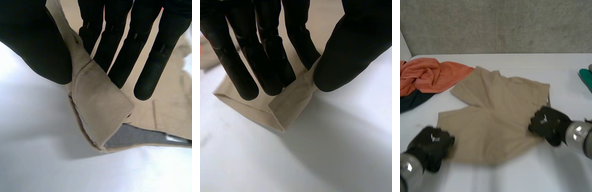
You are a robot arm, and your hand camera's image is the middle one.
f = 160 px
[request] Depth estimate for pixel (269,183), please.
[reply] 24.9cm
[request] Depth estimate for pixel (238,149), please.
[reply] 28.8cm
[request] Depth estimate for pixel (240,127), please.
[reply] 30.9cm
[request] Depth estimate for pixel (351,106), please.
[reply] 28.0cm
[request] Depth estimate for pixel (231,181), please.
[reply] 26.3cm
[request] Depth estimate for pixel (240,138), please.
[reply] 29.8cm
